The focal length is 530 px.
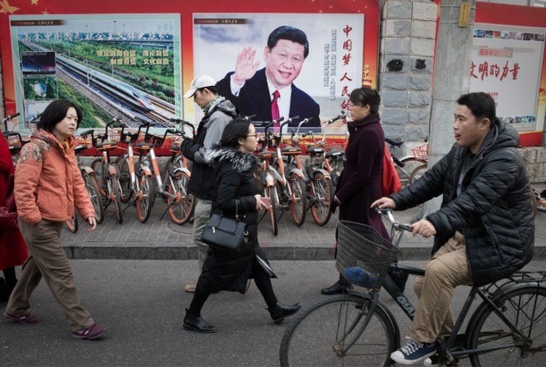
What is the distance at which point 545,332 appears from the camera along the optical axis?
3240 mm

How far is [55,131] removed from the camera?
384cm

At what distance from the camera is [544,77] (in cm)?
945

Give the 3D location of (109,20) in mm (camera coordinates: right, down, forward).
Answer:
(-2397, -2390, 7832)

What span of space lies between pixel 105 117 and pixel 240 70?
2185mm

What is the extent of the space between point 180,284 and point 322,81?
4301 millimetres

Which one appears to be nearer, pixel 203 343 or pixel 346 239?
pixel 346 239

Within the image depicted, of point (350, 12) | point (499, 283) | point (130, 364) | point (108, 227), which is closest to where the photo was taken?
point (130, 364)

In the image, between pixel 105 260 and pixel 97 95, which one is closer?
pixel 105 260

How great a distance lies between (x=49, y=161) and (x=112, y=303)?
1.49 m

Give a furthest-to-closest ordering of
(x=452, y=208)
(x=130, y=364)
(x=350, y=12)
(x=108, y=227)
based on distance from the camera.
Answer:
(x=350, y=12)
(x=108, y=227)
(x=130, y=364)
(x=452, y=208)

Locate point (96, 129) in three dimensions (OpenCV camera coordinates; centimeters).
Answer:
(-269, -82, 814)

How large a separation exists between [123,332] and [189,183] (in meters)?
1.37

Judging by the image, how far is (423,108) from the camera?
8.18 metres

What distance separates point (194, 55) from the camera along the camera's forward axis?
26.1 ft

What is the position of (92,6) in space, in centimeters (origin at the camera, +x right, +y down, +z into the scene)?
(-263, -259, 778)

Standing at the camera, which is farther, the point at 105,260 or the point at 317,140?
the point at 317,140

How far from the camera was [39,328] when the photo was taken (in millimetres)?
4121

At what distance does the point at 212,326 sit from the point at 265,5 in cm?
527

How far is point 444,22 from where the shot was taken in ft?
19.1

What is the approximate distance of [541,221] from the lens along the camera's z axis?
7.10m

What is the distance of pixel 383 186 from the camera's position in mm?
4621

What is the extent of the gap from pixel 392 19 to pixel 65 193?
5.67 m
